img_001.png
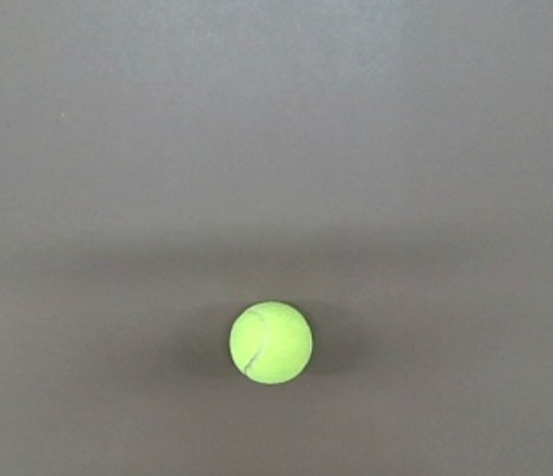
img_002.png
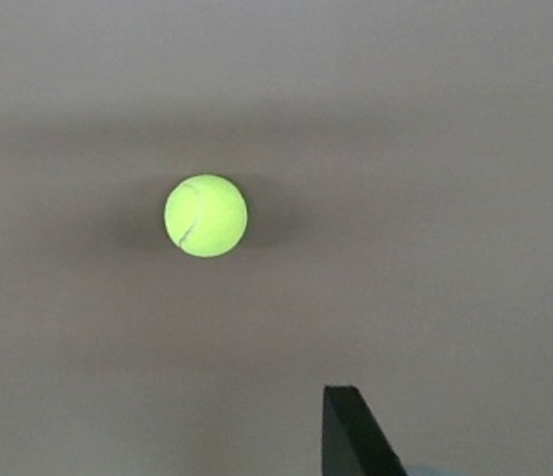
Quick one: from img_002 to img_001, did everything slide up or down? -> down
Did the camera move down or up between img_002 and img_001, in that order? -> up
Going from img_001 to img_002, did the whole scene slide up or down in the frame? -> up
